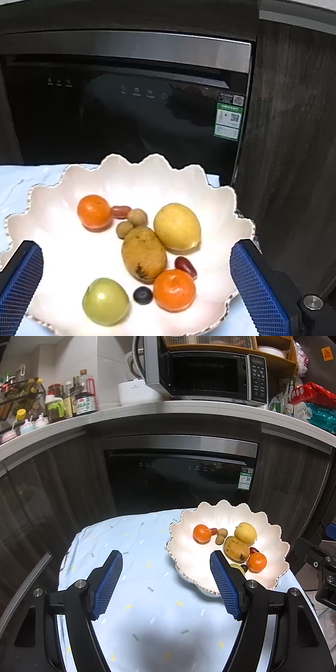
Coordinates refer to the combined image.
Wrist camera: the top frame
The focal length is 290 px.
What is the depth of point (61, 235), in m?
0.37
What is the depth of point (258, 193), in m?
0.52
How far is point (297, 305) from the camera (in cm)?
7.1
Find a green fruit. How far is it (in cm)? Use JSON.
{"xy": [106, 301], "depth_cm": 25.5}
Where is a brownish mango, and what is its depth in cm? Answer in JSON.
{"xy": [143, 253], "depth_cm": 30.6}
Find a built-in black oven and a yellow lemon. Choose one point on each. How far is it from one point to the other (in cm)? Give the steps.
Built-in black oven: at (126, 108), depth ≈ 55.9 cm
Yellow lemon: at (177, 228), depth ≈ 32.2 cm
Offset in the image plane ≈ 19.3 cm
Depth offset = 55.9 − 32.2 = 23.7 cm
Straight-line distance = √(offset in the image plane² + depth offset²) = √(19.3² + 23.7²) = 30.6 cm
